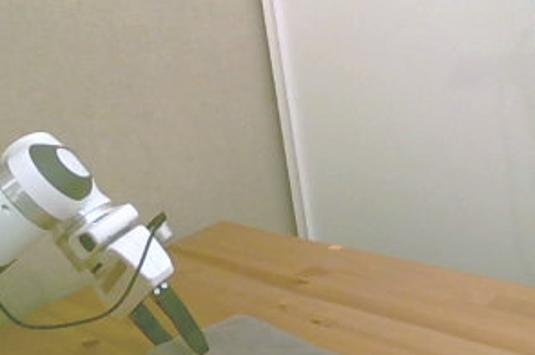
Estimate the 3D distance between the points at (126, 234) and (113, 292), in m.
0.128
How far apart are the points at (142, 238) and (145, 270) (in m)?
0.041
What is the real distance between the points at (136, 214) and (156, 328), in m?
0.176
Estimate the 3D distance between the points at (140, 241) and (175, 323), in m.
0.110
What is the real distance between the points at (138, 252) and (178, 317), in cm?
9.9
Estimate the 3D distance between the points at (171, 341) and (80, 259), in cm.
16.7
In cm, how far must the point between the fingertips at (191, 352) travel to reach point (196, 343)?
4.8
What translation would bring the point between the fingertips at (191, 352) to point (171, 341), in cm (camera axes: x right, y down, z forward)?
-3.3, -0.4, 3.5
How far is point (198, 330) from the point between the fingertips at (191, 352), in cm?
5.2
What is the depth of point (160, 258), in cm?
84.5
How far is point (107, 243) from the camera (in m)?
0.842
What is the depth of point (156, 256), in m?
0.844
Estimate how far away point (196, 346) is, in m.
0.872
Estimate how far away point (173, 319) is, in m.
0.865
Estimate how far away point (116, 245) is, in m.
0.835
